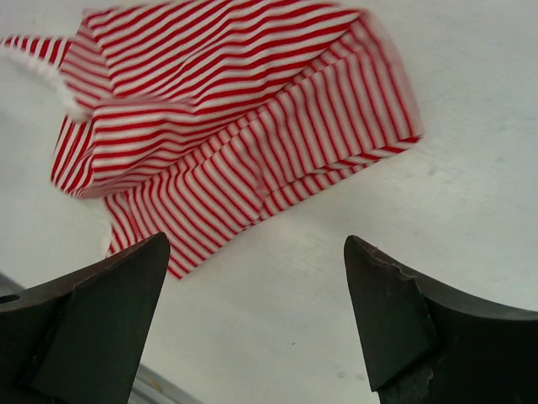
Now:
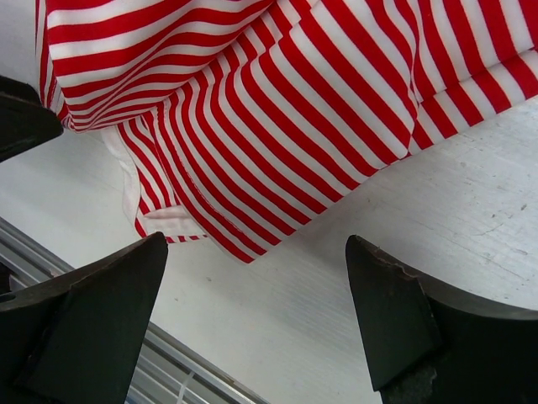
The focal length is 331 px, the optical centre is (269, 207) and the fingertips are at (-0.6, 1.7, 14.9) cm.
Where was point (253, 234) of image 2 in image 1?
[182, 261]
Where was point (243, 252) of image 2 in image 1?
[177, 271]
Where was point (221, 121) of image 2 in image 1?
[168, 199]
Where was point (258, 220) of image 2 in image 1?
[185, 252]
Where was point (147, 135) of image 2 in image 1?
[122, 205]
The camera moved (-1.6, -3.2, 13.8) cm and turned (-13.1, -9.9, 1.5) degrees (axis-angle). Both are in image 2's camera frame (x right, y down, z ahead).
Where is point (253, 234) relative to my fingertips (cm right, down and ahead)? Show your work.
Match in image 1: (182, 261)
Lens distortion: small
Without the rotation = (182, 261) rotated by (13.1, 9.9, -1.5) degrees = (242, 186)
Disparity in y = 186 - 234 = -48 px
Pixels from centre = 186 - 207 = -21 px
Depth = (focal length × move down - pixels from centre × move ahead) / disparity = (331 × (-3.2) - (-21) × 13.8) / (-48) = (-1059.2 - (-289.8)) / (-48) = -769.4 / (-48) = 16.0 cm
Right of the camera = (x - centre x) × depth / focal length = (253 - 269) × 16.0 / 331 = -0.8 cm
Down from the camera = (y - centre y) × depth / focal length = (234 - 207) × 16.0 / 331 = 1.3 cm
Offset = (right, down, depth) - fingertips = (-0.8, 1.3, 16.0) - (-0.6, 1.7, 14.9) = (-0.2, -0.4, 1.1) cm
Between the fingers? maybe
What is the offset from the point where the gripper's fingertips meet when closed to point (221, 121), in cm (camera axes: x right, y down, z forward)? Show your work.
Match in image 1: (168, 199)
Lens distortion: small
Without the rotation = (168, 199) rotated by (13.1, 9.9, -1.5) degrees = (225, 125)
Disparity in x = 225 - 221 = 4 px, too small to triangulate
Depth ≈ 14.6 cm
Right of the camera = (x - centre x) × depth / focal length = (221 - 269) × 14.6 / 331 = -2.1 cm
Down from the camera = (y - centre y) × depth / focal length = (121 - 207) × 14.6 / 331 = -3.8 cm
Offset = (right, down, depth) - fingertips = (-2.1, -3.8, 14.6) - (-0.6, 1.7, 14.9) = (-1.5, -5.5, -0.3) cm
Between the fingers? no
